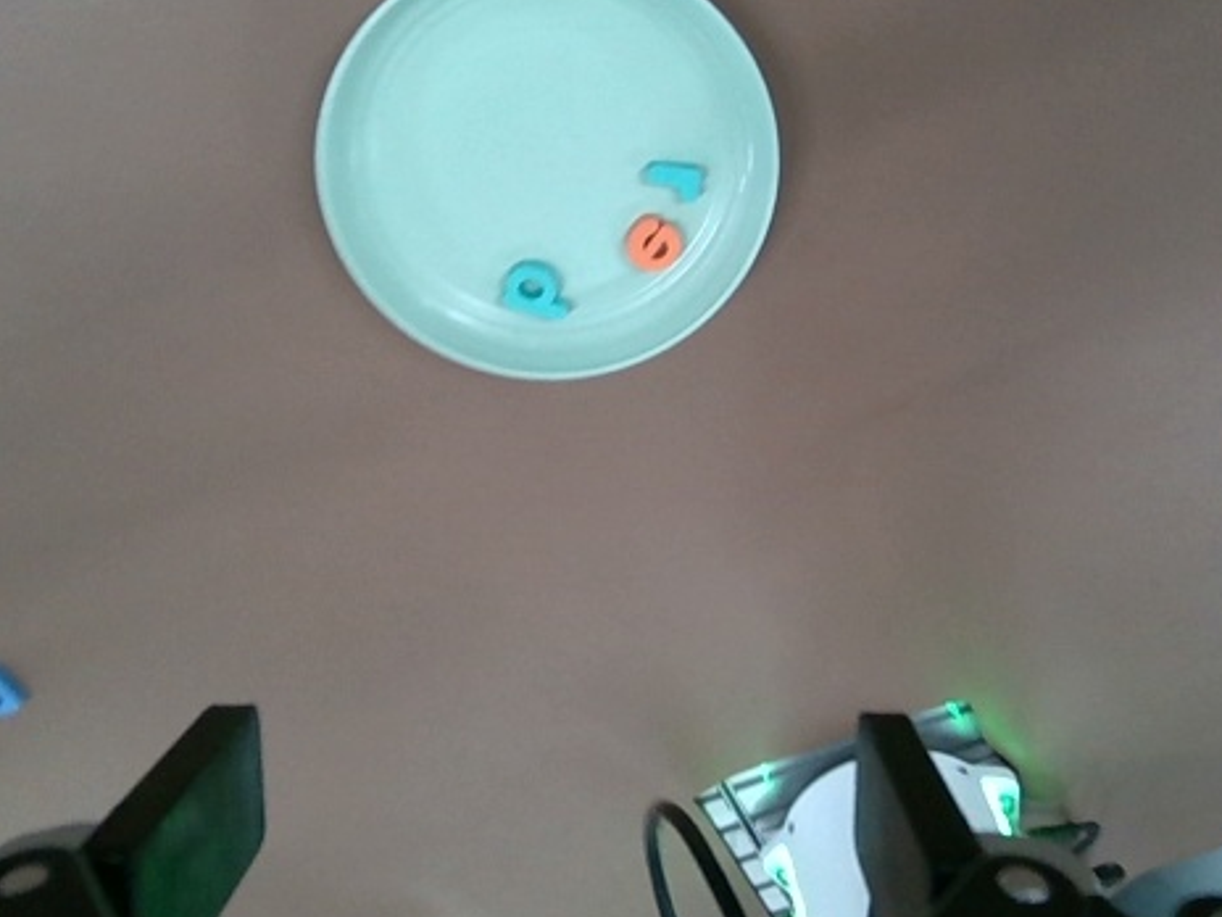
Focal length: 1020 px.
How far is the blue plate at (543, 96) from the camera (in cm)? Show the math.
Real span ≈ 19.7 cm
Opposite edges: (317, 159), (778, 159)
Span in the image = 778 - 317 = 461 px
Distance = focal length · real span / span in the image = 1020 · 19.7 / 461 = 43.6 cm
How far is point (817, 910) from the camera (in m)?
0.65
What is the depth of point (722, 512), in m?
0.57
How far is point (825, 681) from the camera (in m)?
0.65
